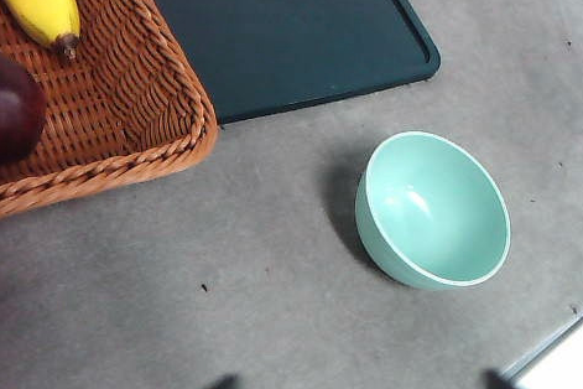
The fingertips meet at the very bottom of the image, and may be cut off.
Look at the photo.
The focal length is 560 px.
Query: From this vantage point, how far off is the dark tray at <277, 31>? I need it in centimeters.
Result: 45.7 cm
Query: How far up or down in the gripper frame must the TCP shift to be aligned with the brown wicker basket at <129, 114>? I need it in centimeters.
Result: 2.9 cm up
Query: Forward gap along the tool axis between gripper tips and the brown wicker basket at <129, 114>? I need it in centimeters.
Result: 25.0 cm
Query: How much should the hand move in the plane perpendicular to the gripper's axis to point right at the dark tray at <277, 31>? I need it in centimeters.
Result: 7.0 cm to the left / 7.9 cm up
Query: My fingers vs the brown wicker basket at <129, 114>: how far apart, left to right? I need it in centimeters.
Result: 14.5 cm to the left
